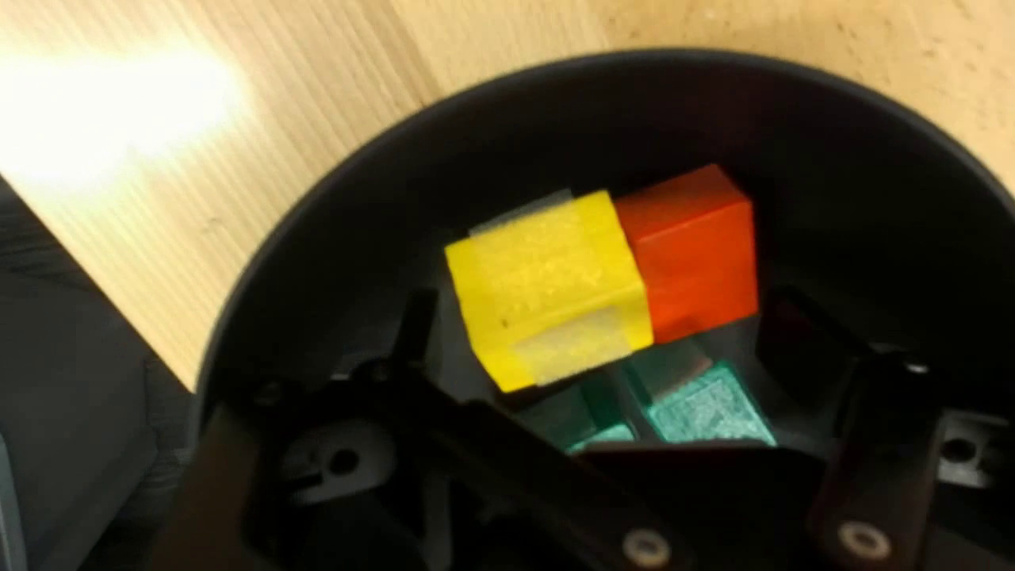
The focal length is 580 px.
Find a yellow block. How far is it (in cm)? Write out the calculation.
Pixel: (544, 270)
Edges: (465, 323), (635, 266)
Span in the image = sqrt((635 - 465)**2 + (323 - 266)**2) = 179 px
True span ~ 4.2 cm
Distance = focal length * true span / span in the image = 580 * 4.2 / 179 = 13.6 cm
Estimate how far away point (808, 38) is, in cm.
15.5
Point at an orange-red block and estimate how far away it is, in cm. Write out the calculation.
Pixel: (685, 219)
Edges: (675, 179), (718, 325)
Span in the image = sqrt((718 - 675)**2 + (325 - 179)**2) = 152 px
True span ~ 4.0 cm
Distance = focal length * true span / span in the image = 580 * 4.0 / 152 = 15.3 cm
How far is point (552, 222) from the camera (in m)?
0.14
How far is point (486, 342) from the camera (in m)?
0.14
